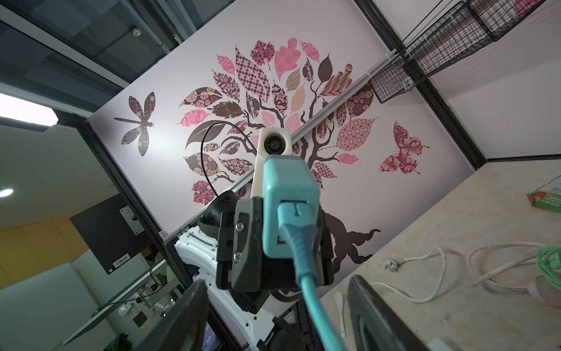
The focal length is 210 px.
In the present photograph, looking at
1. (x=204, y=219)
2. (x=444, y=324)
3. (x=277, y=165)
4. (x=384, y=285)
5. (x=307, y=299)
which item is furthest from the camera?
(x=384, y=285)

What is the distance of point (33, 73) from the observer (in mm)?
1997

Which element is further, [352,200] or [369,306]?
[352,200]

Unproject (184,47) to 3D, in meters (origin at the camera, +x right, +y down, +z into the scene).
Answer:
(-0.344, -0.430, 0.735)

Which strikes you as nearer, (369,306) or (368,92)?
(369,306)

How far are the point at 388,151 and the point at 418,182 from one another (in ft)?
0.485

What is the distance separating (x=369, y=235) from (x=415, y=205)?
190 millimetres

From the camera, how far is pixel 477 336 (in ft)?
1.128

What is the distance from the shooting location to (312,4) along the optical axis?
735 mm

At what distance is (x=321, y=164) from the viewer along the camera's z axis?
75.0 cm

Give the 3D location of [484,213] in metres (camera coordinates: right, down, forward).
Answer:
(0.498, 0.086, 0.525)

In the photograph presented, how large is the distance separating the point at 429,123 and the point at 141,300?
124.4cm

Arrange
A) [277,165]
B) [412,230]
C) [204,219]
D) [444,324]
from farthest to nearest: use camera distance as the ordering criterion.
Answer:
[412,230] → [444,324] → [204,219] → [277,165]

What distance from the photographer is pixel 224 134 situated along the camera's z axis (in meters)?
0.742

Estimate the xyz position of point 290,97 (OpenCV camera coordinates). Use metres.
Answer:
(0.036, -0.262, 0.742)

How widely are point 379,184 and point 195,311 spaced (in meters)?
0.774

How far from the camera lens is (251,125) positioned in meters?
0.743

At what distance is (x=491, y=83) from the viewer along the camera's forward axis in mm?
578

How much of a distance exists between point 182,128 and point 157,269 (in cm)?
51.7

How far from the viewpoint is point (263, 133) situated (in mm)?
209

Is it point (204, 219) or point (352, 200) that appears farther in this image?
point (352, 200)

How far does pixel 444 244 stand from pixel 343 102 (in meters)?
0.480

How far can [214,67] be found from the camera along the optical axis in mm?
737
